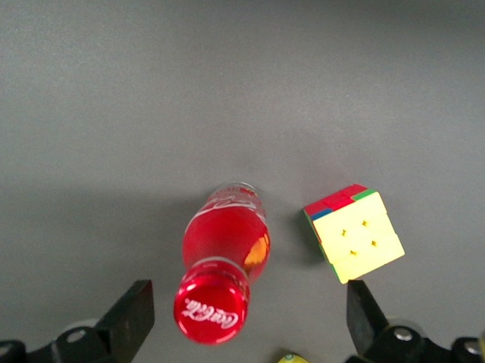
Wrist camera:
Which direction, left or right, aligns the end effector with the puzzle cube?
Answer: right
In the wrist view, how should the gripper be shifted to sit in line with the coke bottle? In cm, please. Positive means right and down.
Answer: [-0.8, -1.7]
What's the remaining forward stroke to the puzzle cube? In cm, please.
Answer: 9.9
